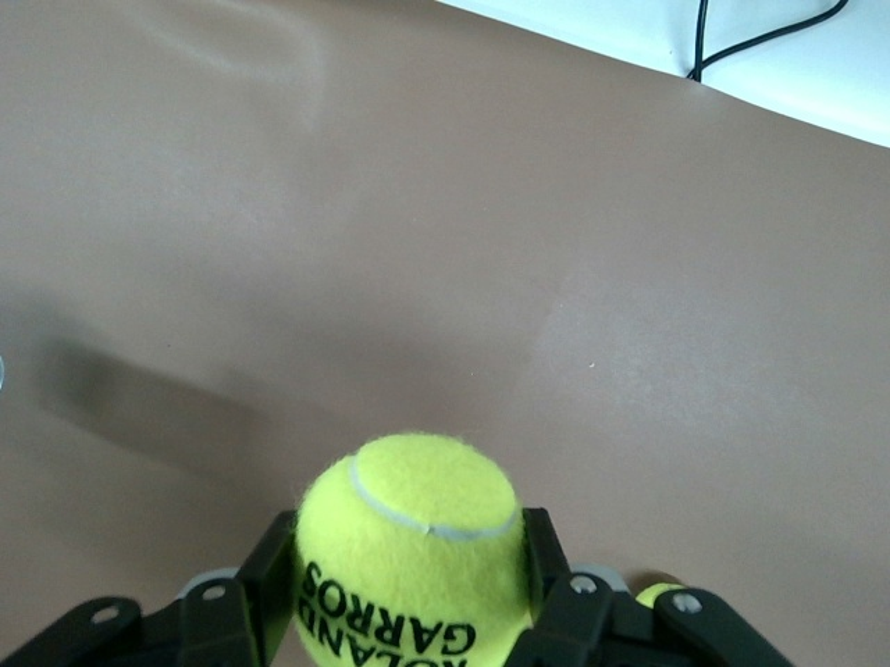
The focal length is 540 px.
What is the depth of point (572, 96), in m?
0.487
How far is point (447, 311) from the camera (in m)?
0.500
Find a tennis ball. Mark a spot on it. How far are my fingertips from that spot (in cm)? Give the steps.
Where the fingertips would meet: at (412, 531), depth ≈ 16.4 cm
Tennis ball: at (412, 580), depth ≈ 11.5 cm
Forward = object depth - fingertip depth = 11.5 - 16.4 = -4.9 cm
Right of the fingertips ≈ 0.3 cm
Down from the fingertips ≈ -0.7 cm
Distance = √(forward² + right² + down²) = √((-4.9)² + 0.3² + (-0.7)²) = 5.0 cm
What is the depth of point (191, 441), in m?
0.534
